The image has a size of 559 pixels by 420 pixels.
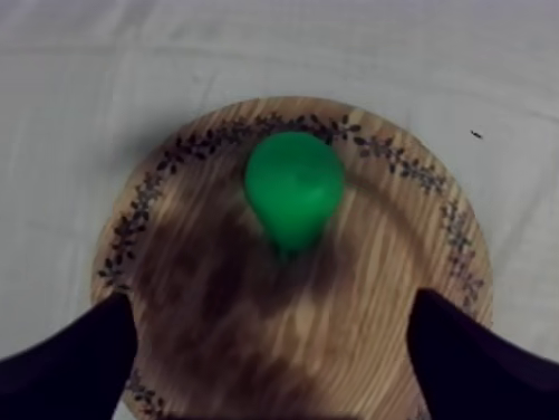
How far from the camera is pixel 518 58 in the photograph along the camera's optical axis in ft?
1.06

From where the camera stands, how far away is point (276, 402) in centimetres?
31.0

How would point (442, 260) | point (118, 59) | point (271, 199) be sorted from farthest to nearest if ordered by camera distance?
point (118, 59) → point (442, 260) → point (271, 199)

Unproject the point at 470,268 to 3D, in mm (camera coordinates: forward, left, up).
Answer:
(302, -143, -44)

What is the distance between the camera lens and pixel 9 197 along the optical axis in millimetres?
330

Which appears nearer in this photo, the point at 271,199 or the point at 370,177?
the point at 271,199

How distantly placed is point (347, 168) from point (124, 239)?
176 mm

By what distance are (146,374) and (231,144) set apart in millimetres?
190

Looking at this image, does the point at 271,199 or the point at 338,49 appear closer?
the point at 271,199

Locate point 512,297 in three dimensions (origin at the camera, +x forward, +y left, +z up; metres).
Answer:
(0.311, -0.189, -0.071)

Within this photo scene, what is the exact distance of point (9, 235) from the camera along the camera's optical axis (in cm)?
32.8

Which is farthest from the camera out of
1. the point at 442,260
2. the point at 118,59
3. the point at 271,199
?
the point at 118,59

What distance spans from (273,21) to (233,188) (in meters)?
0.14

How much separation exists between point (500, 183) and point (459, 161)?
0.133 ft

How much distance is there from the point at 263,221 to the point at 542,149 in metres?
0.24

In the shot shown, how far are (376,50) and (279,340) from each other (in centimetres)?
23.8

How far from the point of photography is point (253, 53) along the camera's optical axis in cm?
32.9

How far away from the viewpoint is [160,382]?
1.024 feet

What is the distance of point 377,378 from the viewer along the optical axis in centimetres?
30.6

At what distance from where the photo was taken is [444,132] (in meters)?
0.32

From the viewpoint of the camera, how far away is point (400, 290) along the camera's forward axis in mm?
310

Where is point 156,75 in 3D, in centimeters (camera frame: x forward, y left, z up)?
(33.1, 10.0, 10.9)

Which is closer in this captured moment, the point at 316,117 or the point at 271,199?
the point at 271,199
